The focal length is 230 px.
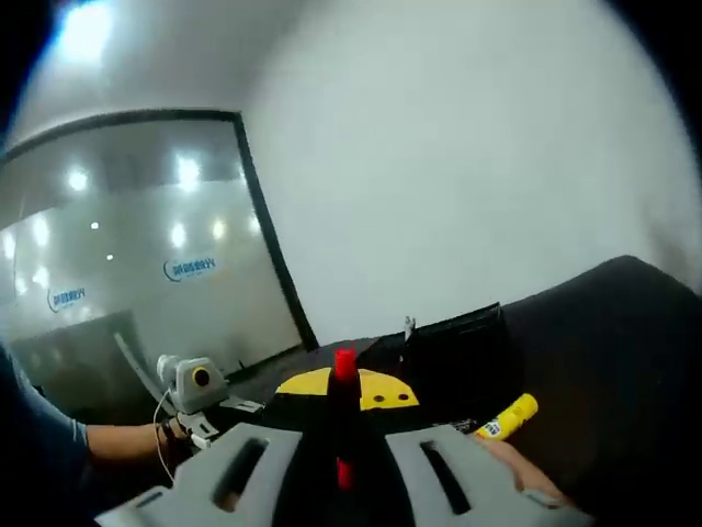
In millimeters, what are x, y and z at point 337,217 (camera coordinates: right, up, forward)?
(-43, 168, 849)

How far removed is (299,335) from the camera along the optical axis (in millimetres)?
1094

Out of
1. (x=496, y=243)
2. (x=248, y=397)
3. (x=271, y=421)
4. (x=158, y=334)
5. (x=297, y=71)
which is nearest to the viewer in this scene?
(x=271, y=421)

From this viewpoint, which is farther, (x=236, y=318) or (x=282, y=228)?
(x=282, y=228)

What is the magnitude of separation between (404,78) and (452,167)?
0.343 metres

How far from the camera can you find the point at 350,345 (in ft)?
2.796

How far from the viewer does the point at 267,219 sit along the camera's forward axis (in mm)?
1161

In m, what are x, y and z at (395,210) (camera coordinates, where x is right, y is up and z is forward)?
(0.143, 0.162, 0.688)

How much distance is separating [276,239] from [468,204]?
918mm

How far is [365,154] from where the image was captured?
71.2 cm

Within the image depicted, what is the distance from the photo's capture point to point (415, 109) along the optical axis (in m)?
0.560

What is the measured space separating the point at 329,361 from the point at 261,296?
48.9 cm

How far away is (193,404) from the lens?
0.188 m

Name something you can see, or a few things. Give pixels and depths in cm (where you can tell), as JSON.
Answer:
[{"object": "table", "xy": [613, 362]}, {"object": "holder", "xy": [455, 351], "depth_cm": 27.6}, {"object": "glue stick", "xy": [507, 416], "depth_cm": 15.2}, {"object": "marker", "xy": [343, 365], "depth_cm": 10.5}]

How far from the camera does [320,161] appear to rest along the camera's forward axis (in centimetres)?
84.9

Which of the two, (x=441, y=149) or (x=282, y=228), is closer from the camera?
(x=441, y=149)

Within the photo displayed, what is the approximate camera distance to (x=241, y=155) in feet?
3.956

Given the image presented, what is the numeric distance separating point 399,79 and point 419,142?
0.241m
